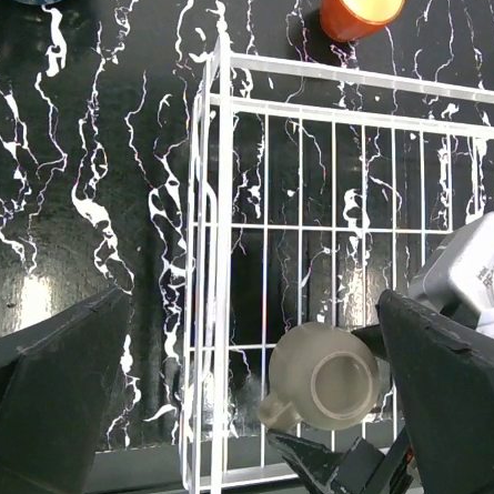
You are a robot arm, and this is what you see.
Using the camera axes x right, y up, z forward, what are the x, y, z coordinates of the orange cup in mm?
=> (77, 189, 335)
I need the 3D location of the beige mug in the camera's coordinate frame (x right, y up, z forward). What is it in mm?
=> (36, -73, 258)
